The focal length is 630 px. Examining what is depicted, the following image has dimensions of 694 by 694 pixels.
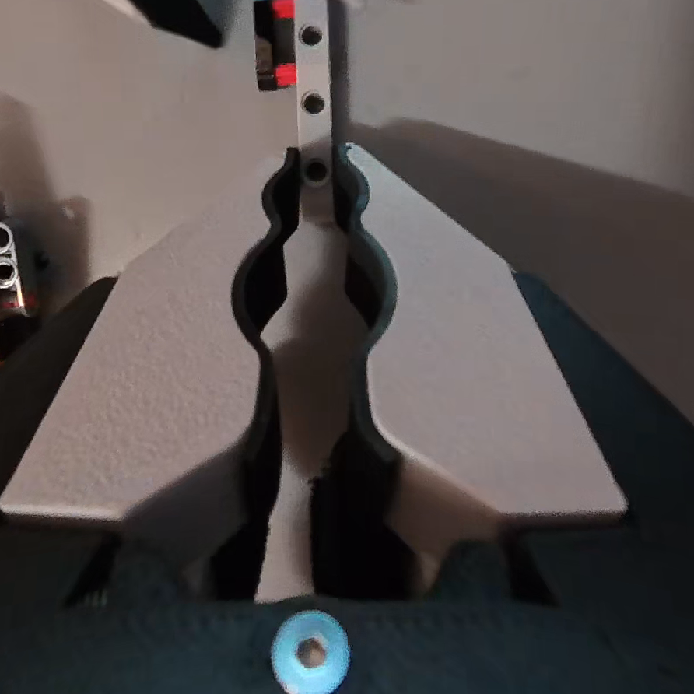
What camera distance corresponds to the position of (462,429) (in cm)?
7.6

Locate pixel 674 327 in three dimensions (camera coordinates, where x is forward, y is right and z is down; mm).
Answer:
(149, 74, -6)

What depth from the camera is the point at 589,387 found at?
8.1 centimetres

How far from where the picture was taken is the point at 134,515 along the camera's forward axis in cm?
6.7

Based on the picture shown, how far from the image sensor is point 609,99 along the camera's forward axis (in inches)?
5.52

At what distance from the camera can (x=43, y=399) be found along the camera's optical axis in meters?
0.076

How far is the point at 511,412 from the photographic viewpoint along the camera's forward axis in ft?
0.254

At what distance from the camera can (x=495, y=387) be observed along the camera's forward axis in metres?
0.080

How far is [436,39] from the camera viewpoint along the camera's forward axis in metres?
0.140

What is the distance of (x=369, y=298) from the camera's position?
10.4 centimetres
